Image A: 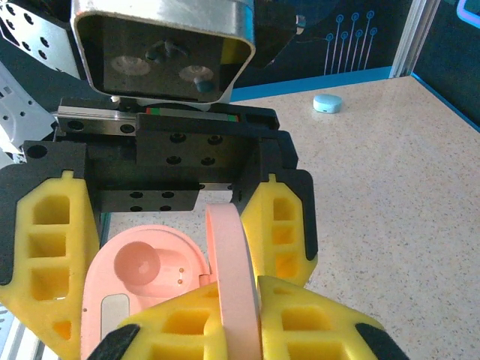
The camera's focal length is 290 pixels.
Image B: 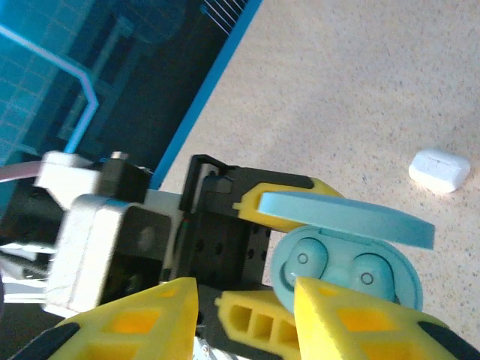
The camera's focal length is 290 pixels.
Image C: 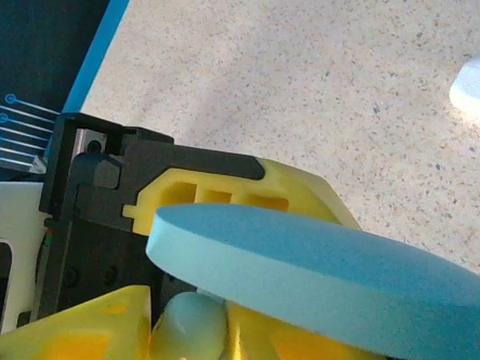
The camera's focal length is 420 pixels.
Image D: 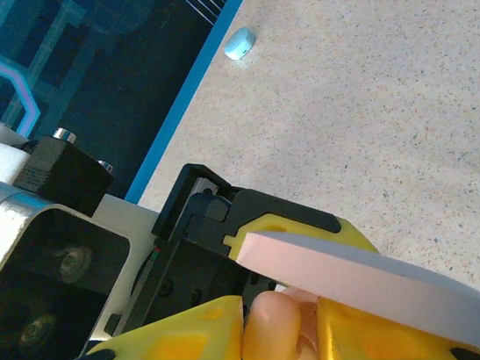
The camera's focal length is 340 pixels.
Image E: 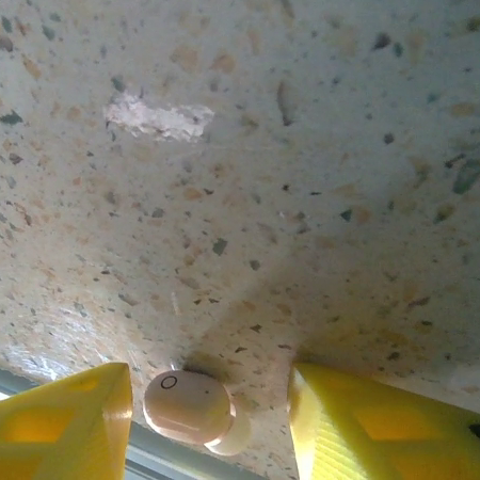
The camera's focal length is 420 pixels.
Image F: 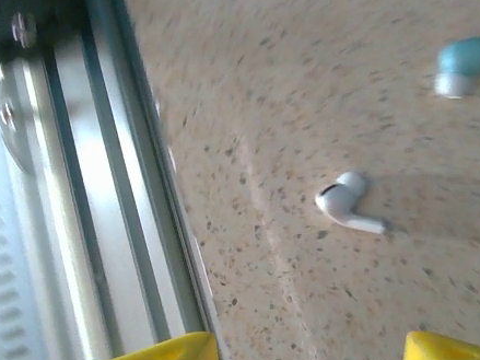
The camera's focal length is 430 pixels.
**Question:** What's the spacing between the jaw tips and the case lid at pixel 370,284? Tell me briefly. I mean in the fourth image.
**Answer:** Roughly 40 mm.

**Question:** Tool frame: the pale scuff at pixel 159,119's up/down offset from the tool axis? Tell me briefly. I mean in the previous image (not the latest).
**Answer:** Offset is 58 mm up.

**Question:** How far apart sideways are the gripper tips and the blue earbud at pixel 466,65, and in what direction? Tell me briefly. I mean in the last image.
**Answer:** My estimate is 64 mm to the right.

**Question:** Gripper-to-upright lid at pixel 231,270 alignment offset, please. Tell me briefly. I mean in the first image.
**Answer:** Shift it 4 mm to the left and 23 mm up.

